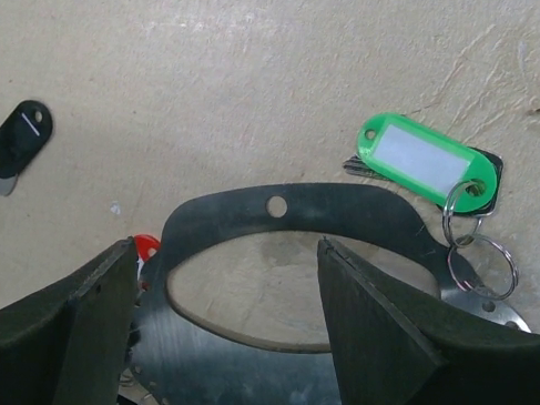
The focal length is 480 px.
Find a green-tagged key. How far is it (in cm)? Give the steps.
Pixel: (416, 155)
Edges: (361, 132), (493, 194)
Span in the image = sqrt((493 - 361)**2 + (194 - 132)**2) = 146 px
Physical span ~ 4.9 cm
Distance from the camera = focal length * physical span / span in the image = 480 * 4.9 / 146 = 16.1 cm
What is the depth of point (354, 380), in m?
0.11
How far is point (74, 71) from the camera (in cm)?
22.1
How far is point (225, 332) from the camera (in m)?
0.21
